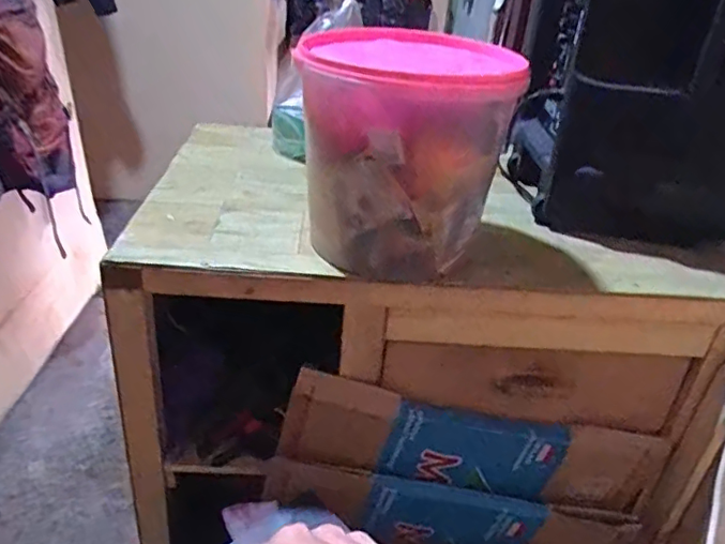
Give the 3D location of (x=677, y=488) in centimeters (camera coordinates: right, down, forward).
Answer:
(44.4, 30.6, 85.2)

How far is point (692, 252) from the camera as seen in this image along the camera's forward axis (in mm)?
882

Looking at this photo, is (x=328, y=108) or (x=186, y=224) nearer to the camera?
(x=328, y=108)

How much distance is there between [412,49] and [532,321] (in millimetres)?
398

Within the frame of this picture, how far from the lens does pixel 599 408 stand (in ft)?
2.685

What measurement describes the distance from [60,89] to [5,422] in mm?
1101

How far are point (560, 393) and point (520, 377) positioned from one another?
61mm

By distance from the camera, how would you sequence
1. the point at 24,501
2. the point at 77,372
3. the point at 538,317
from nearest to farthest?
the point at 538,317 < the point at 24,501 < the point at 77,372

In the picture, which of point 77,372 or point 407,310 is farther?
point 77,372

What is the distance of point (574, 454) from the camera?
2.746ft

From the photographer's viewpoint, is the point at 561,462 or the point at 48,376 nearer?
the point at 561,462

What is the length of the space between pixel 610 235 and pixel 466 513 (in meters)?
0.453

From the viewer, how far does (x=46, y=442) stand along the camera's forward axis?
1.829m

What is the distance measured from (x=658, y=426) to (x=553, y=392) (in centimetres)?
17.0

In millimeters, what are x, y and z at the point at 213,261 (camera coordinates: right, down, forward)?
(-176, -12, 713)

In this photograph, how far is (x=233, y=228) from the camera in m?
0.794

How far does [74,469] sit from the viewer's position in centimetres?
168.1

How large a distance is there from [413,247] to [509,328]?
171 millimetres

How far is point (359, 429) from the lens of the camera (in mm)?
799

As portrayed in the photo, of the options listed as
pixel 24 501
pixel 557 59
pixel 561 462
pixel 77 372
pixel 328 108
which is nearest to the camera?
pixel 328 108

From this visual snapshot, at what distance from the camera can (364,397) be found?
787 mm

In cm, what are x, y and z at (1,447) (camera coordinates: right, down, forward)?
(-107.2, 52.0, 179.3)

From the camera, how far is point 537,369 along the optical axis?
0.790 meters
